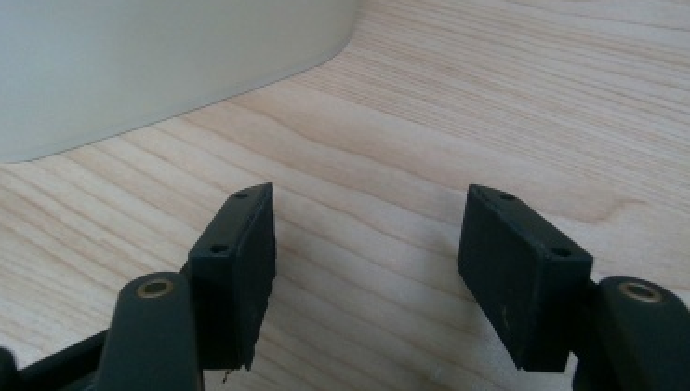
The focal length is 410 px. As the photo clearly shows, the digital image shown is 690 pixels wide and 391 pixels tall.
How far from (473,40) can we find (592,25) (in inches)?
1.84

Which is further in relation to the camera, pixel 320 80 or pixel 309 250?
pixel 320 80

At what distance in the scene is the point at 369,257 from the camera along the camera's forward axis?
111 millimetres

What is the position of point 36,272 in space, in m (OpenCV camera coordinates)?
(-0.085, 0.021, 0.107)

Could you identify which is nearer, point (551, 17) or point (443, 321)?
point (443, 321)

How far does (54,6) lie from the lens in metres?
0.089

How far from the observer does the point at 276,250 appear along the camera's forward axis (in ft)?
0.369

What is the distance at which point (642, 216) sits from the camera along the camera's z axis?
0.119 m

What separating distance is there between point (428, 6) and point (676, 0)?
0.315 feet

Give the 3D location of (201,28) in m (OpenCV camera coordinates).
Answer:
(-0.040, -0.047, 0.111)

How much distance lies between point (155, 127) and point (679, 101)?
0.574 feet

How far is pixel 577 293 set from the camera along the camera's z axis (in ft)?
0.225

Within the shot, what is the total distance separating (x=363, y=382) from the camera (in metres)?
0.096

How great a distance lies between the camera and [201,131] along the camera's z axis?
131mm

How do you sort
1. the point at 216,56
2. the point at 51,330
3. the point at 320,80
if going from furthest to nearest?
the point at 320,80 > the point at 216,56 > the point at 51,330

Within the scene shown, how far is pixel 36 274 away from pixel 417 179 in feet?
0.366

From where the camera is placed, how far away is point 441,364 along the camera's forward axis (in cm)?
9.9

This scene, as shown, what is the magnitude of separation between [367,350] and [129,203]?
0.081 m

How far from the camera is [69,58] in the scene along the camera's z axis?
101mm

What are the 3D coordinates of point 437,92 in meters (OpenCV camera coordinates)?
(0.032, -0.035, 0.140)

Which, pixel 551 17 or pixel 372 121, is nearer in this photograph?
pixel 372 121

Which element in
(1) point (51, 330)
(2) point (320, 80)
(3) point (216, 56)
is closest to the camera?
(1) point (51, 330)
